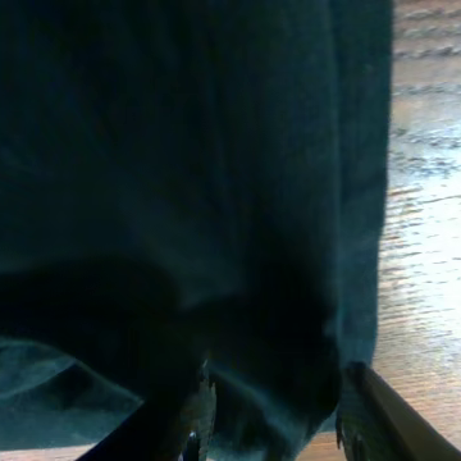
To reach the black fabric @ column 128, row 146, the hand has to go left.
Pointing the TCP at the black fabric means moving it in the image up.
